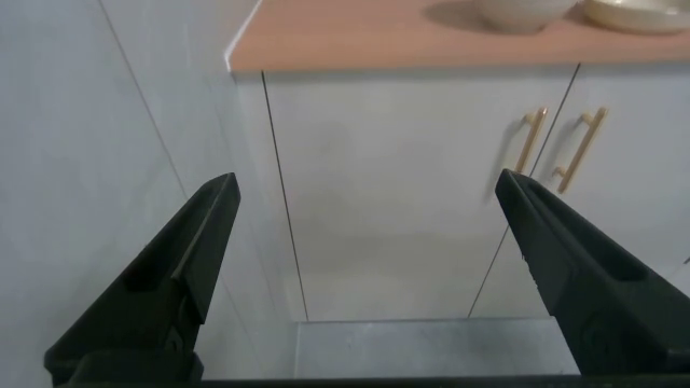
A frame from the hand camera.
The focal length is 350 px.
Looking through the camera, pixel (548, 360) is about 32 inches away.
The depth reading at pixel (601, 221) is 21 inches.
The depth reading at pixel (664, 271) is 25 inches.
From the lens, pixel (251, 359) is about 20 inches away.
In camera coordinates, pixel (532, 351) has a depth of 32 inches.
